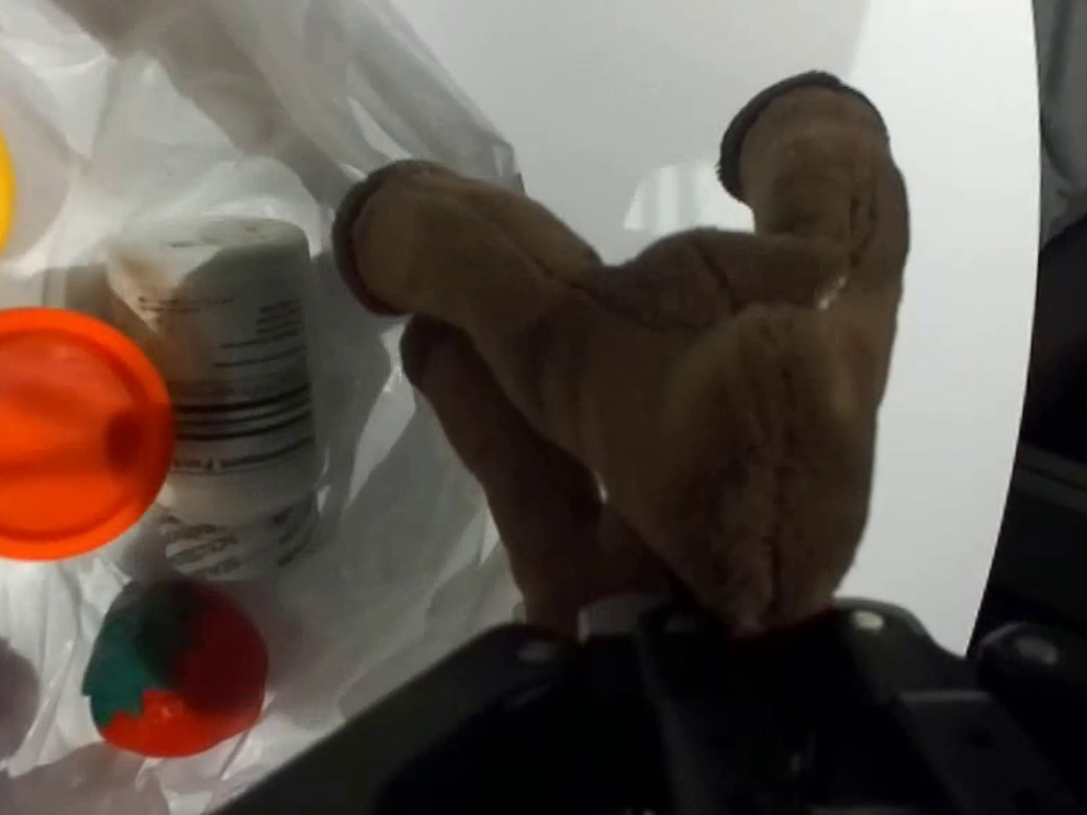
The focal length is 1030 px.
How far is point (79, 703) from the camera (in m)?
0.289
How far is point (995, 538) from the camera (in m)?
0.561
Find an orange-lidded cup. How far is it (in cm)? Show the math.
Position in the image: (37, 432)
Edge pixels: (34, 308), (34, 559)
Apparent size = 559 − 308 = 251 px
Real size ≈ 5.1 cm
Distance from the camera = focal length × real size ÷ apparent size = 1030 × 5.1 ÷ 251 = 20.9 cm
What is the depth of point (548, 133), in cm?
31.9
